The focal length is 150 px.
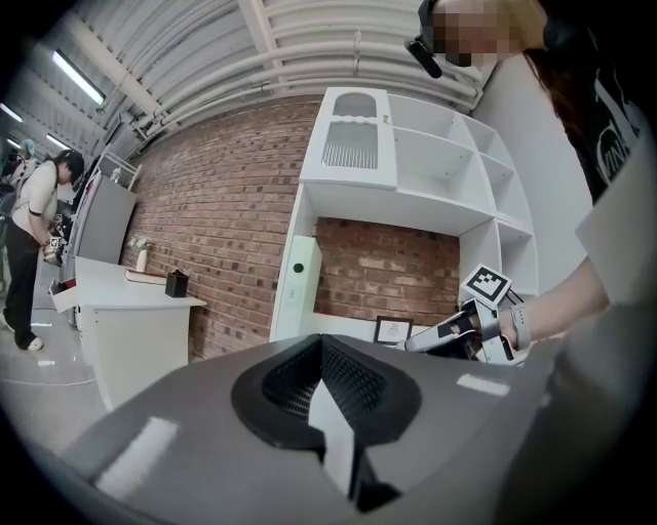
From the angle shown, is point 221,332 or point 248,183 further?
point 248,183

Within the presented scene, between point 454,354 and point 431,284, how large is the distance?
57.3 centimetres

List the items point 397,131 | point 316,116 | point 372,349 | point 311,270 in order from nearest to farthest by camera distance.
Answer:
point 372,349
point 311,270
point 397,131
point 316,116

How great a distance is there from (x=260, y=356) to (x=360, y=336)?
588 mm

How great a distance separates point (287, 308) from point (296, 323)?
45mm

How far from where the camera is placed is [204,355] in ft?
2.301

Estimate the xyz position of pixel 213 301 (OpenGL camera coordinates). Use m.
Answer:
(-0.633, -0.241, -0.752)

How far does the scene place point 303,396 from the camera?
3.13 inches

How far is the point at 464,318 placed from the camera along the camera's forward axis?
17.5 centimetres

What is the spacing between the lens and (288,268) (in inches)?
15.53

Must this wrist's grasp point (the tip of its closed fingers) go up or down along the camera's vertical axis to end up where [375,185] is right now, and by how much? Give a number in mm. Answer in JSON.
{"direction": "up", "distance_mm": 276}

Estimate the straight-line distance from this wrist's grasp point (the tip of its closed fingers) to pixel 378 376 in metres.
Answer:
0.055

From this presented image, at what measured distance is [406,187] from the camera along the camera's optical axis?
0.679 meters

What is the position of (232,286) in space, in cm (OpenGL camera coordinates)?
(-49.5, -14.5, -75.4)

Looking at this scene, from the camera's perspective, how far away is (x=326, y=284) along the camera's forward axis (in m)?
0.706

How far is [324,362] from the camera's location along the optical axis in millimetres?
98

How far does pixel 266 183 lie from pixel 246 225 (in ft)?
0.927

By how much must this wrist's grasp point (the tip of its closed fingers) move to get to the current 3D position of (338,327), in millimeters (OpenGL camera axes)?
(46, -220, -480)

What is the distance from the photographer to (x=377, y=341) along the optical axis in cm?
54.1

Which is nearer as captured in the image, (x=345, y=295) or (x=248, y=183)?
(x=345, y=295)

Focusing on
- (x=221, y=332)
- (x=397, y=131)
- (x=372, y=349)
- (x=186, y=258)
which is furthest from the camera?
(x=186, y=258)

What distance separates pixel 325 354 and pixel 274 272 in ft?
2.269

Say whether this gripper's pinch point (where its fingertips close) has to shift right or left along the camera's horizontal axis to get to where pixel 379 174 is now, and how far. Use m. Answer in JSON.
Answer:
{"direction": "right", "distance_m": 0.157}

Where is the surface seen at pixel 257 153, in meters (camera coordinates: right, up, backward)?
(-0.470, 0.743, -0.903)

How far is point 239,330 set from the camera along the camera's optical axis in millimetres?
710

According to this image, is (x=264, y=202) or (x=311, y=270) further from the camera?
(x=264, y=202)

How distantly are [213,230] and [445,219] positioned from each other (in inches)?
47.47
